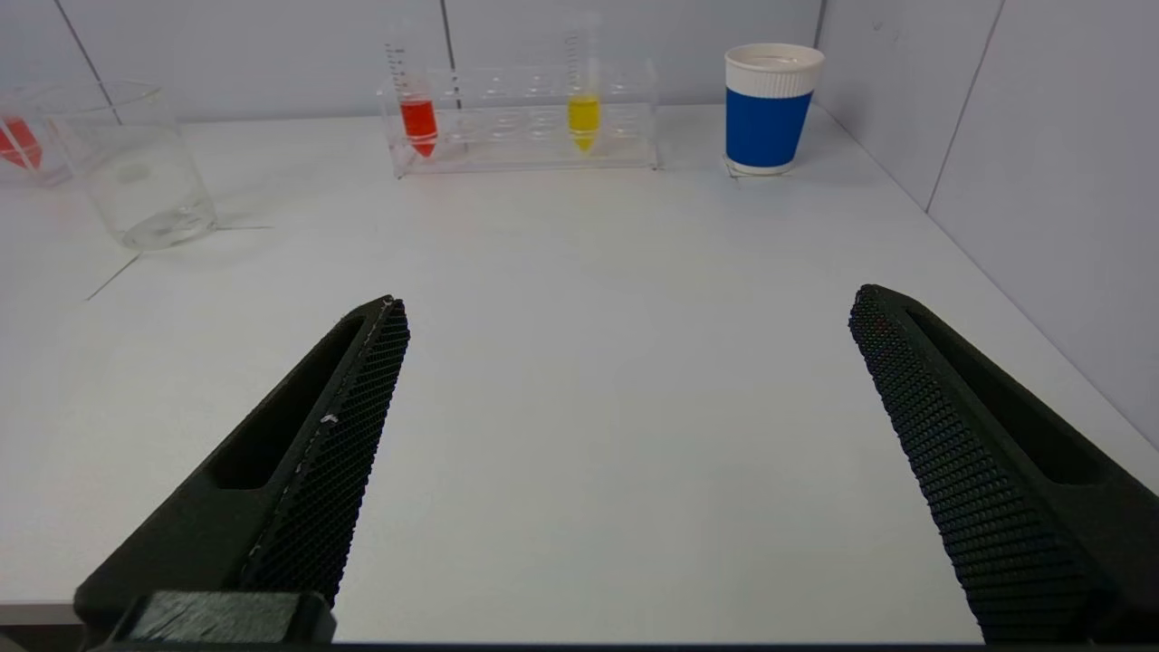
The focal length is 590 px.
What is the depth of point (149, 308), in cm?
38.4
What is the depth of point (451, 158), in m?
0.55
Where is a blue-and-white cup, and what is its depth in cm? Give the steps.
Location: (771, 69)
Opposite edges: (775, 43), (775, 173)
Span in pixels = 173 - 43 = 130 px
Actual span ≈ 10.7 cm
Distance = focal length * actual span / span in pixels = 590 * 10.7 / 130 = 48.6 cm
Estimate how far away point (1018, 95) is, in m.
0.34
